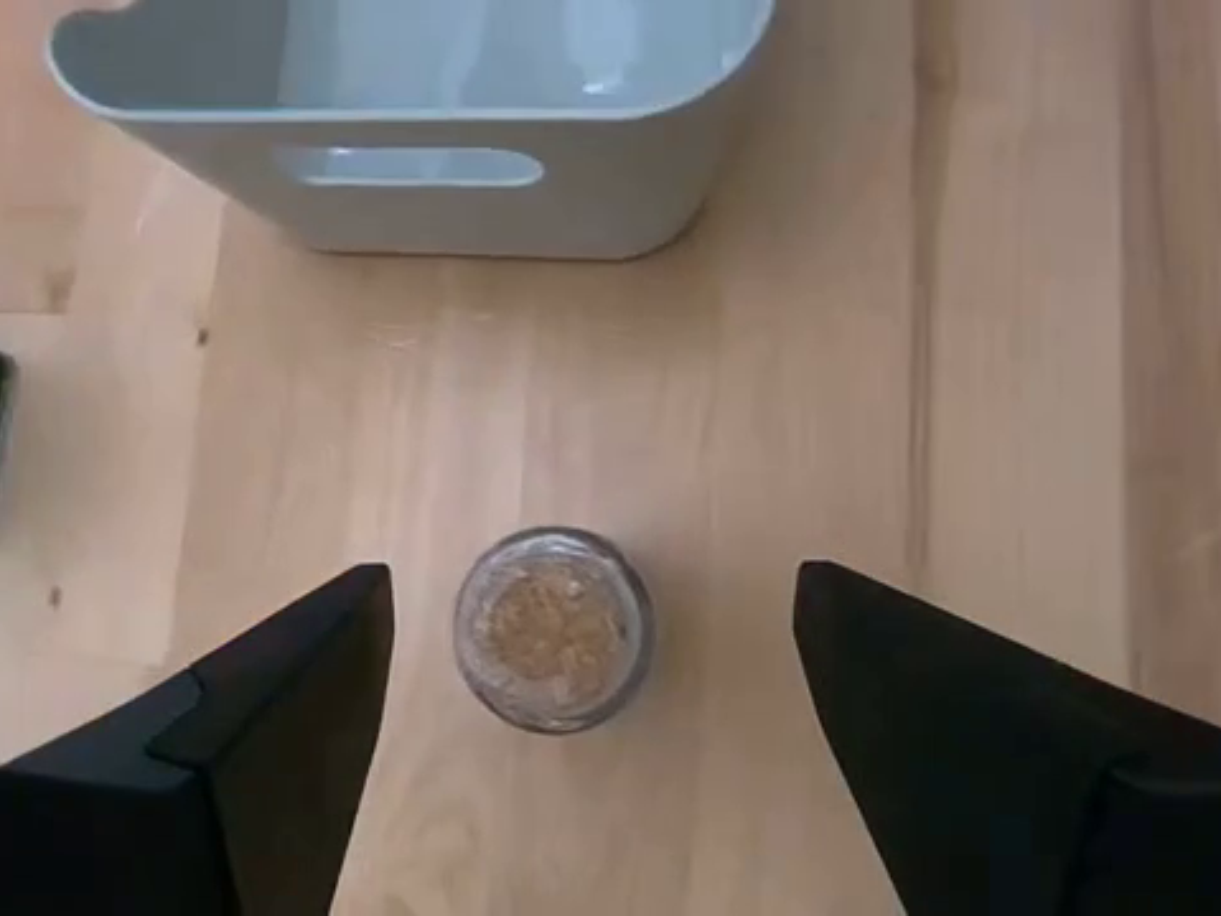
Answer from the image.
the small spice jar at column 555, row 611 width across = 37 mm
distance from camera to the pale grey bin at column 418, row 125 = 142 mm
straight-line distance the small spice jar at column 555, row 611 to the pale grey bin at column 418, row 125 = 88 mm
